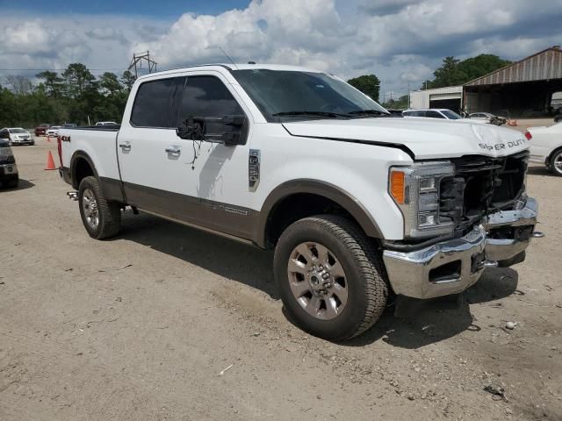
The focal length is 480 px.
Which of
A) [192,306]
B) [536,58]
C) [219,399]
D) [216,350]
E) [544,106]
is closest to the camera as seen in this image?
[219,399]

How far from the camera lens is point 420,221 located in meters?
2.98

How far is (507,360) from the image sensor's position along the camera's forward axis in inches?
128

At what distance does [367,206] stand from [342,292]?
2.17 feet

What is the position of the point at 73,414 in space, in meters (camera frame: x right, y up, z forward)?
(-1.21, -1.19, 2.77)

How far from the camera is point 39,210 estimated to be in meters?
8.73

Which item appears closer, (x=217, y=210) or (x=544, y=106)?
(x=217, y=210)

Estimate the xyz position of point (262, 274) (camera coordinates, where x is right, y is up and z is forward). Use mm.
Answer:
(-189, -678, 5016)

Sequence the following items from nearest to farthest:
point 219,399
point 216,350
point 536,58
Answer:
point 219,399 → point 216,350 → point 536,58

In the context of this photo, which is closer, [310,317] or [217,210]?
[310,317]

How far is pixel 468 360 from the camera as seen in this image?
327 centimetres

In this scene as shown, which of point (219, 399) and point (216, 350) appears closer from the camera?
point (219, 399)

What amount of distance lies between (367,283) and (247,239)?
52.0 inches

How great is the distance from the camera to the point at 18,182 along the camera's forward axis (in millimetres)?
11758

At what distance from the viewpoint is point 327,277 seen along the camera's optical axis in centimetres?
340

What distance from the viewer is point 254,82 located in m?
4.17

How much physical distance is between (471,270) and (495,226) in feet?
2.01

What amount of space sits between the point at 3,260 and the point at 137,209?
66.3 inches

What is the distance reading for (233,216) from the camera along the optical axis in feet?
13.6

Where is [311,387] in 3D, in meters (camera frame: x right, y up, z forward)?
(0.19, -1.11, 3.00)

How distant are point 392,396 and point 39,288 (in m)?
3.59

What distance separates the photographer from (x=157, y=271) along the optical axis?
518cm

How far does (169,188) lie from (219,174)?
0.90m
